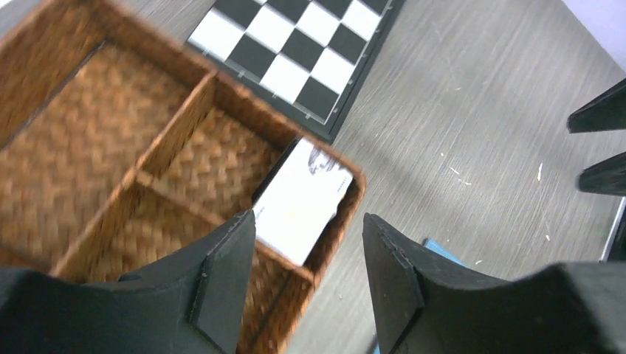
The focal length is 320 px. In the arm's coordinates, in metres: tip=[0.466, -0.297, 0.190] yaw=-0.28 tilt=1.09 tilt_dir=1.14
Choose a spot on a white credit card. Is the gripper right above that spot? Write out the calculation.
White credit card: at (294, 209)
Spot straight below the gripper: (272, 226)
Error right in the picture: about 0.017 m
Error up in the picture: about 0.013 m
Picture right, in the arm's axes = (cos(yaw), sin(yaw)) = (cos(-0.28), sin(-0.28)) = (0.961, -0.276)
Picture up, in the arm's axes = (-sin(yaw), cos(yaw)) = (0.276, 0.961)
Move = error right * picture right + error up * picture up = 0.017 * (0.961, -0.276) + 0.013 * (0.276, 0.961) = (0.020, 0.008) m
Target = tip + move = (0.466, -0.297) + (0.020, 0.008) = (0.486, -0.289) m
Distance to move = sqrt(0.020^2 + 0.008^2) = 0.022 m
Lined up (within 0.02 m)? 0.022 >= 0.02, so no
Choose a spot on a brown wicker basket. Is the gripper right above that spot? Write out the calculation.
Brown wicker basket: at (111, 198)
Spot straight below the gripper: (272, 226)
Error right in the picture: about -0.107 m
Error up in the picture: about 0.016 m
Picture right, in the arm's axes = (cos(yaw), sin(yaw)) = (cos(-0.28), sin(-0.28)) = (0.961, -0.276)
Picture up, in the arm's axes = (-sin(yaw), cos(yaw)) = (0.276, 0.961)
Move = error right * picture right + error up * picture up = -0.107 * (0.961, -0.276) + 0.016 * (0.276, 0.961) = (-0.098, 0.045) m
Target = tip + move = (0.466, -0.297) + (-0.098, 0.045) = (0.368, -0.252) m
Distance to move = sqrt((-0.098)^2 + 0.045^2) = 0.108 m
Lined up (within 0.02 m)? 0.108 >= 0.02, so no
